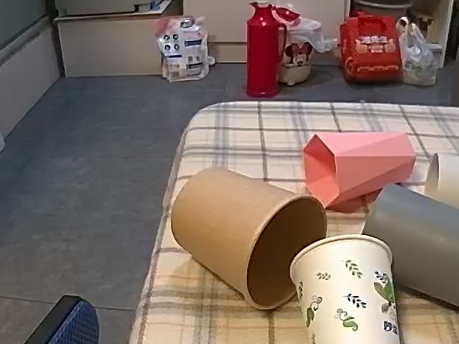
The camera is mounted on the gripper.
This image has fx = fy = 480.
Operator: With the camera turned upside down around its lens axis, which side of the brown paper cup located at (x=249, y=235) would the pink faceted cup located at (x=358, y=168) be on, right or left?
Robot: left
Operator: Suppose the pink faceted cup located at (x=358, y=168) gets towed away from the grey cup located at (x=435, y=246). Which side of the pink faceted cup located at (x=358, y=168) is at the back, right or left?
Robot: right
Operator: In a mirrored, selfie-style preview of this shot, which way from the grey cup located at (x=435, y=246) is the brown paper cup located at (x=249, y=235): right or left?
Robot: right
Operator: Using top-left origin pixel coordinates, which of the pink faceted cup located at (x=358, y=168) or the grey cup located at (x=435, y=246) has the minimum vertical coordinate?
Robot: the pink faceted cup
